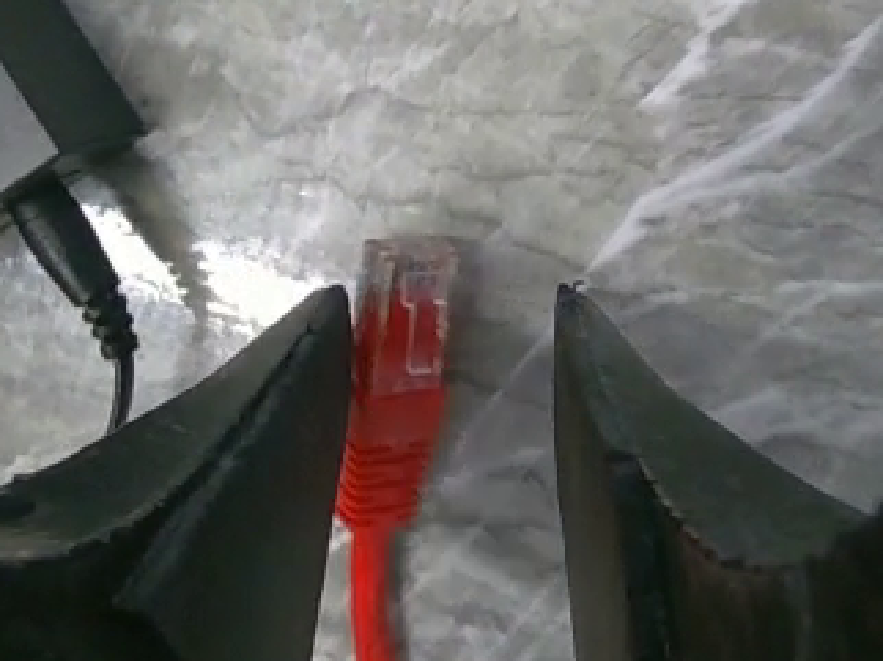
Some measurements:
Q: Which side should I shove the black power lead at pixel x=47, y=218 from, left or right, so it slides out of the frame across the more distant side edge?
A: left
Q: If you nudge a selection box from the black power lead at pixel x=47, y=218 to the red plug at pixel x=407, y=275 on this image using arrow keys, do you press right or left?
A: right
